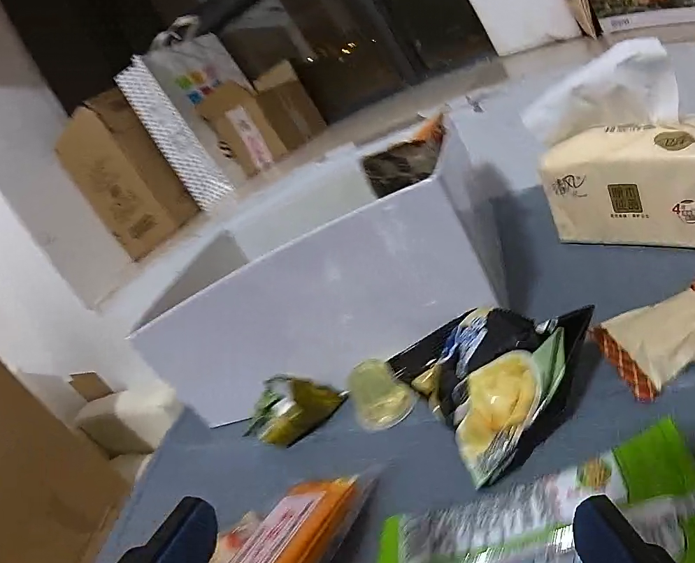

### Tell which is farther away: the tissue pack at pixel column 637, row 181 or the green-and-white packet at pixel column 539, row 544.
the tissue pack

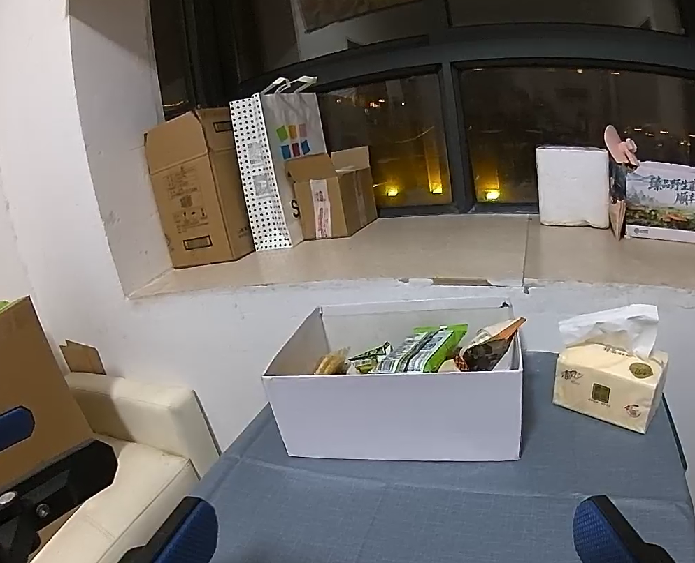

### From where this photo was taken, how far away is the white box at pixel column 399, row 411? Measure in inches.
17.2 inches

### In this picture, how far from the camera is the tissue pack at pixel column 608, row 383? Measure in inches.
16.9 inches

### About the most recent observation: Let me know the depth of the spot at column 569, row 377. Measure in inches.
18.5 inches

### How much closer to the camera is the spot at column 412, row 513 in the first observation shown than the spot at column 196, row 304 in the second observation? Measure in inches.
27.4 inches

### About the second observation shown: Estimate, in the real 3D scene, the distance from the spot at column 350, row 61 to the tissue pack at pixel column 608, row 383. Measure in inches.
41.4 inches

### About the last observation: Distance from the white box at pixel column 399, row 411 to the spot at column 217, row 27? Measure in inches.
54.8 inches

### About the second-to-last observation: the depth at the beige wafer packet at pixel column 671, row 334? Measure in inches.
6.8 inches

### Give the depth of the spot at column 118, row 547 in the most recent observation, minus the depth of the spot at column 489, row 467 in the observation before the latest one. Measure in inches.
19.9 inches

